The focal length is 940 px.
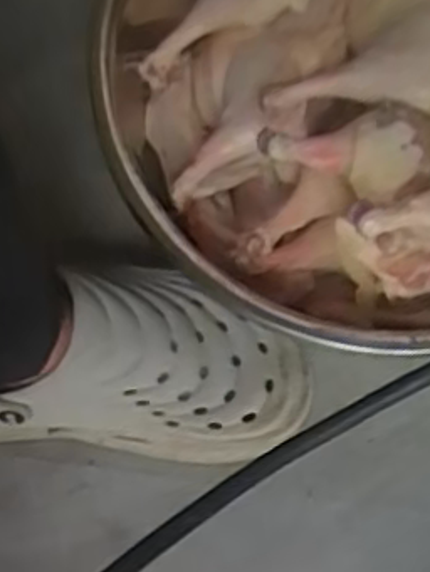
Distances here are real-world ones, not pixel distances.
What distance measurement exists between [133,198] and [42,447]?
17.9cm

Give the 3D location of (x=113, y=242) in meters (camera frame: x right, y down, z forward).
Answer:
(-0.065, -0.027, 0.616)

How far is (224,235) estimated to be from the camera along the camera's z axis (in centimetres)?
60.6

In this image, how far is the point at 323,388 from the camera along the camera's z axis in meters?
0.613

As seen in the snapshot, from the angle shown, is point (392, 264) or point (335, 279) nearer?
point (392, 264)

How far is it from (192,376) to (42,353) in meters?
0.119

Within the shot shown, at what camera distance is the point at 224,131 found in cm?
56.5

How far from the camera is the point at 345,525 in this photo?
0.583 meters

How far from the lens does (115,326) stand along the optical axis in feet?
1.775

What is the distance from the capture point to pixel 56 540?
23.51 inches

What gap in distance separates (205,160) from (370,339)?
15.1 centimetres

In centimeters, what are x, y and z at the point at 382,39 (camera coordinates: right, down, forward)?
(9.4, -13.7, 54.3)

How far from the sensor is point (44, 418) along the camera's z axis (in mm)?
550

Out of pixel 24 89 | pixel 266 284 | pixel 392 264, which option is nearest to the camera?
pixel 392 264

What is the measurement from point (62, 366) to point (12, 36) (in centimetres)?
28.1

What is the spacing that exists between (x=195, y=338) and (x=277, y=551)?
14.6 centimetres

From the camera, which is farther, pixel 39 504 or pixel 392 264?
pixel 39 504

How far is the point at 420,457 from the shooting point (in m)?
0.599

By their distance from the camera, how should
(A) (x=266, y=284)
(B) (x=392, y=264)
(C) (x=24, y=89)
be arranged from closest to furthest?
(B) (x=392, y=264)
(A) (x=266, y=284)
(C) (x=24, y=89)

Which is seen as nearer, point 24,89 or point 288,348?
point 288,348

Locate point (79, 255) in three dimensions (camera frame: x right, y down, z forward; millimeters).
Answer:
(-86, -18, 608)

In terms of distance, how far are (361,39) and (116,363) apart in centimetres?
23.9

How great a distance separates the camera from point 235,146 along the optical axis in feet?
1.878
